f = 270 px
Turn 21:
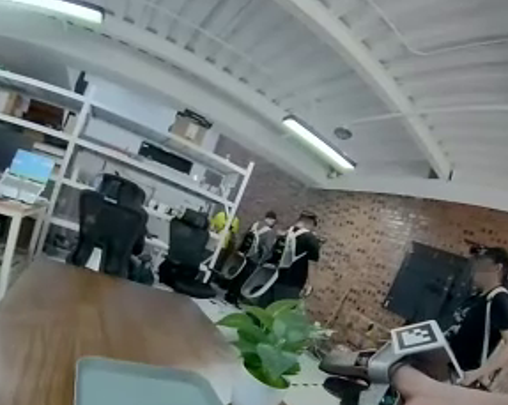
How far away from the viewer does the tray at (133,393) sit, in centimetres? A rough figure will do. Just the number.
30
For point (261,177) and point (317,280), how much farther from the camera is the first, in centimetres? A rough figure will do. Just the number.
271
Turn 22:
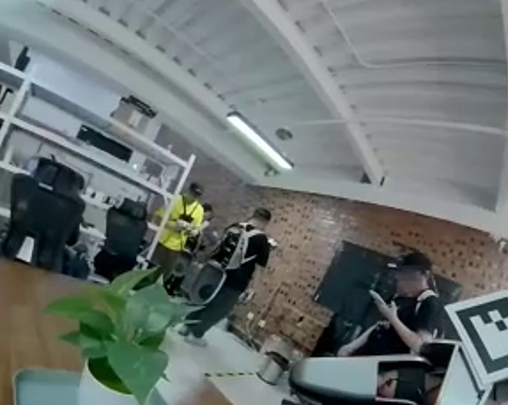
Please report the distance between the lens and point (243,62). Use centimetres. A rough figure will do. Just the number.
299
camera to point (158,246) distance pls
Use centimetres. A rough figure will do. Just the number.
326
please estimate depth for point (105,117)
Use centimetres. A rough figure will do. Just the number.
264
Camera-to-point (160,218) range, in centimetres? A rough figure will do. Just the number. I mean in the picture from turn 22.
327
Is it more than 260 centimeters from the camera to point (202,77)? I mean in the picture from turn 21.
Yes
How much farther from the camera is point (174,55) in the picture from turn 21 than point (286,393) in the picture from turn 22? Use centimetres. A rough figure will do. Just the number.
59
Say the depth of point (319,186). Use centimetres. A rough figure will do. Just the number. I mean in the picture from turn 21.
514
